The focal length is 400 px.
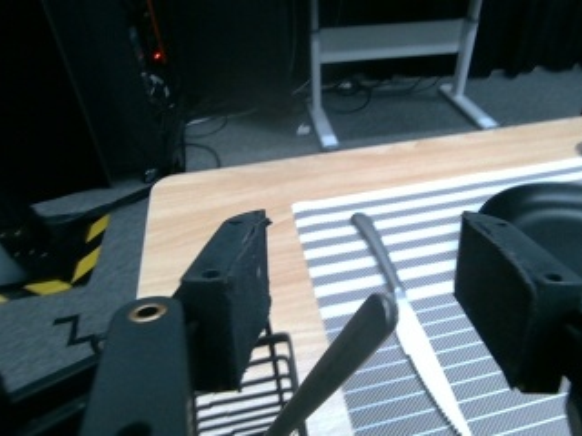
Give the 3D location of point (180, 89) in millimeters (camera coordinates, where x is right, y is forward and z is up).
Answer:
(-489, 1826, 577)

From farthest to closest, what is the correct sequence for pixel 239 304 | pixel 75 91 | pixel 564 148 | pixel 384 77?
pixel 384 77 → pixel 75 91 → pixel 564 148 → pixel 239 304

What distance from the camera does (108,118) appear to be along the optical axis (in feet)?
4.33

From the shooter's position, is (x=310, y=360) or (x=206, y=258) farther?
(x=310, y=360)

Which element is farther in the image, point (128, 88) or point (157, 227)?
point (128, 88)

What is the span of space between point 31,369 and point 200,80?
1311mm

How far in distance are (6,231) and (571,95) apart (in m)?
2.50

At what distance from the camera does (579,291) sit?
0.214 ft

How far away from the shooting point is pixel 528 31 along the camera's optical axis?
78.04 inches

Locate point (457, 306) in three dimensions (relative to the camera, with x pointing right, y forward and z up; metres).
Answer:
(0.139, 0.317, -0.074)

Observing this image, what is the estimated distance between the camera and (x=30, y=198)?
1.27 meters

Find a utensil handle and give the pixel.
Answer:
(339, 358)

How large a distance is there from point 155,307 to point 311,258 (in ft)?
0.98

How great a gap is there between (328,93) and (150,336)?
6.983ft

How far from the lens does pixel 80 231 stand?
1.33 meters

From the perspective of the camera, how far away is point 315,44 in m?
1.65

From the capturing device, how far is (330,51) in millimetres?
1728

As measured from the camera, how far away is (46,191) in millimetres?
1269
